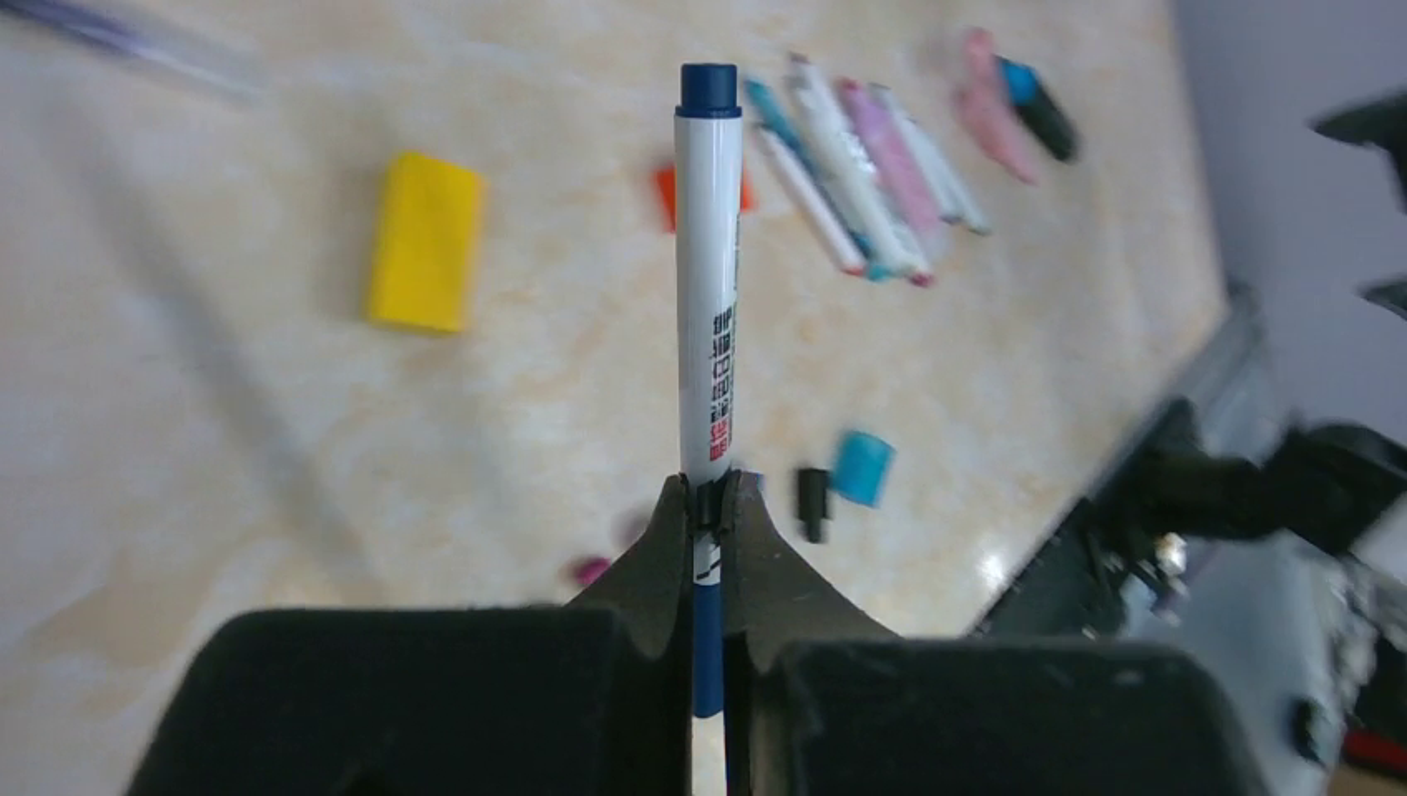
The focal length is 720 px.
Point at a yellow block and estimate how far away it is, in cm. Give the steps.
Location: (432, 211)
Edge pixels: (415, 327), (440, 161)
Span in the image = √((440 - 415)² + (327 - 161)²) = 168 px
True span ≈ 5.0 cm
Depth = focal length × true span / span in the image = 720 × 5.0 / 168 = 21.4 cm
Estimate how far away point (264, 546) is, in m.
0.205
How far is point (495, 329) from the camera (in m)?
0.247
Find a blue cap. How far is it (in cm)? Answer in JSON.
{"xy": [705, 78], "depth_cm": 10.8}
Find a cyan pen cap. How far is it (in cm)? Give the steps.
Location: (866, 455)
Edge pixels: (850, 499), (871, 434)
Span in the image = √((871 - 850)² + (499 - 434)²) = 68 px
True span ≈ 3.3 cm
Depth = focal length × true span / span in the image = 720 × 3.3 / 68 = 34.9 cm
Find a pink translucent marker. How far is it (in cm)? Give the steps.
Location: (901, 174)
Edge pixels: (851, 80), (942, 255)
Span in the image = √((942 - 851)² + (255 - 80)²) = 197 px
True span ≈ 10.5 cm
Depth = focal length × true span / span in the image = 720 × 10.5 / 197 = 38.4 cm
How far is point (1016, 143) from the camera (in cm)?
43.2
